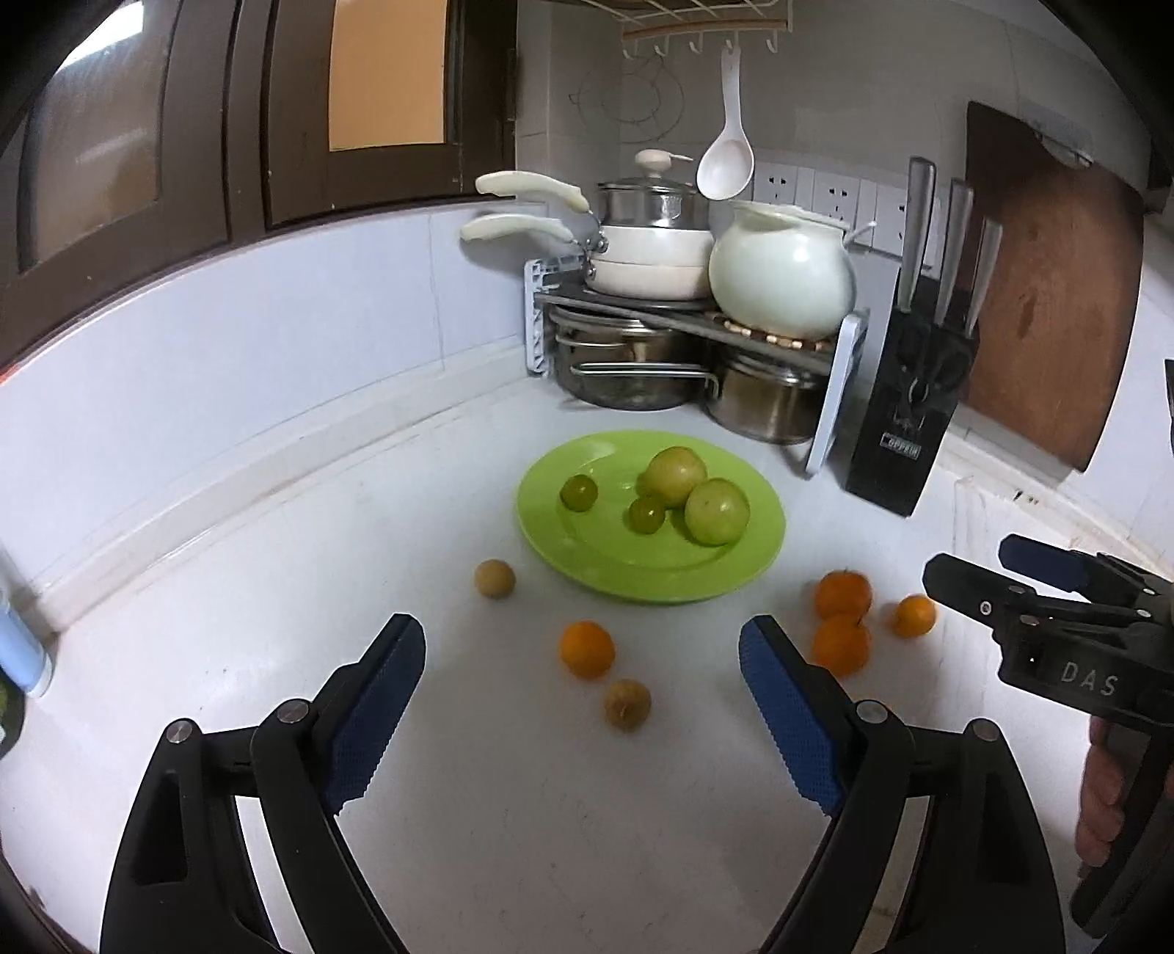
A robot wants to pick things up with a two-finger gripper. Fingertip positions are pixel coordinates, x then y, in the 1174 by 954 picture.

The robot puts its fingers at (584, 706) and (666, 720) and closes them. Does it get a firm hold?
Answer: Yes

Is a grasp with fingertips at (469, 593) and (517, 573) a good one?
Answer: Yes

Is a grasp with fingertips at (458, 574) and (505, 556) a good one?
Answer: No

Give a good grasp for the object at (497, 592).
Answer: [[470, 576], [521, 600]]

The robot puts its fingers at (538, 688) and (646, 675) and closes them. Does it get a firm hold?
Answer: No

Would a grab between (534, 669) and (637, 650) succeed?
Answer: Yes

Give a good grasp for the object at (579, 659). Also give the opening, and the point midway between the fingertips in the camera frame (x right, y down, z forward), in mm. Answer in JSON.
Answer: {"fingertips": [[543, 658], [630, 661]], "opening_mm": 53, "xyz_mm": [3, 97, 258]}

